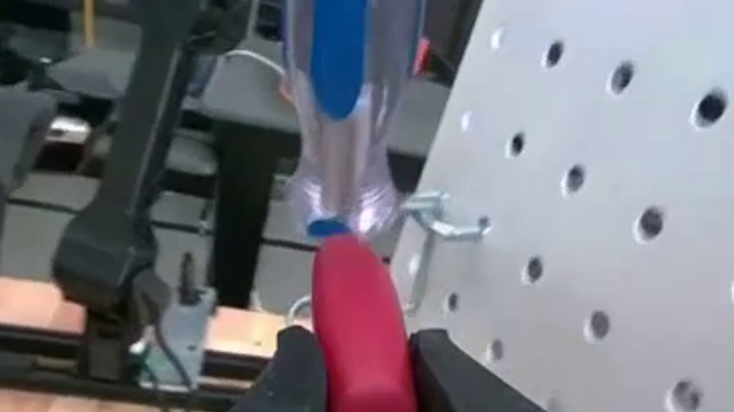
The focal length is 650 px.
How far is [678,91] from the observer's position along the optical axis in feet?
0.472

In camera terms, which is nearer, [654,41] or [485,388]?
[485,388]

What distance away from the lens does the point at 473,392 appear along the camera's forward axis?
8.0 cm

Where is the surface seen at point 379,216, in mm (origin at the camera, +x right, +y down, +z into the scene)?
(3, 3, 173)

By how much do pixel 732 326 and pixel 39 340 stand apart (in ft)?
2.082

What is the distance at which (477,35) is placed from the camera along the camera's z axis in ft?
0.682

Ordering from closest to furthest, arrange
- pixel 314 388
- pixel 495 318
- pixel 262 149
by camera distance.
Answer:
pixel 314 388
pixel 495 318
pixel 262 149

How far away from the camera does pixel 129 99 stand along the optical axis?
535mm

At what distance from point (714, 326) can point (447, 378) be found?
0.072 metres

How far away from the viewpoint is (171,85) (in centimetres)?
54.0

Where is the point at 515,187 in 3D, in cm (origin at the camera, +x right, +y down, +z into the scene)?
(4.0, -0.5, 18.3)

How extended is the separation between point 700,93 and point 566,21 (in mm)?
47

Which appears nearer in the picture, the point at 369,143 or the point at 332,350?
the point at 332,350

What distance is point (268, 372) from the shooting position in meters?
0.086

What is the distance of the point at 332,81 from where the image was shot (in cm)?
13.7

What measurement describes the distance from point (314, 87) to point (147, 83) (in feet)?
1.439

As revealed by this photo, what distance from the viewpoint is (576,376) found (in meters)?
0.156

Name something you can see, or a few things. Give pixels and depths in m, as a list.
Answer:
- blue-handled screwdriver (336,23): 0.129 m
